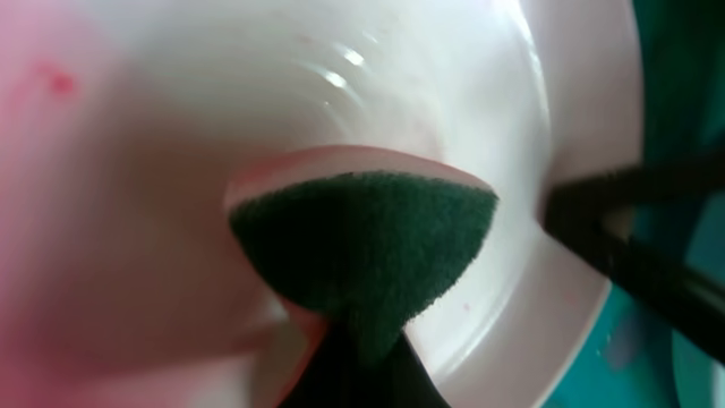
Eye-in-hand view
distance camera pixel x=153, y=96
I'd say 0.083 m.
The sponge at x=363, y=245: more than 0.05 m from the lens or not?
Yes.
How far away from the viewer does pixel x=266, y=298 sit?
Around 0.099 m.
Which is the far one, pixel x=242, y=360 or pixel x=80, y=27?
That would be pixel x=242, y=360.
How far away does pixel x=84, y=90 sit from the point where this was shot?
Somewhere near 0.079 m.
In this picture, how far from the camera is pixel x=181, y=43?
The depth is 0.083 m.
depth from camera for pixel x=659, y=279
Its depth is about 0.089 m.
